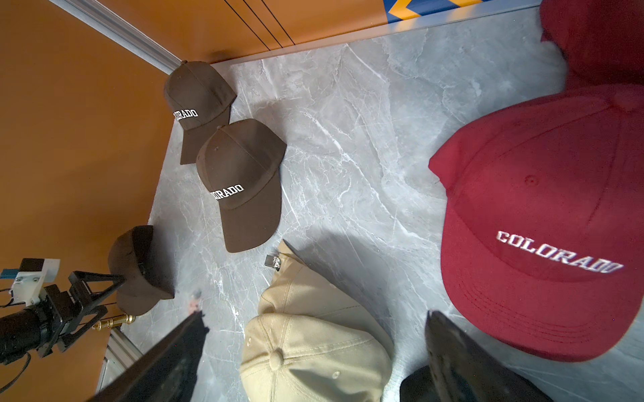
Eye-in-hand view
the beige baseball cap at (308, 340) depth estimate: 232 millimetres
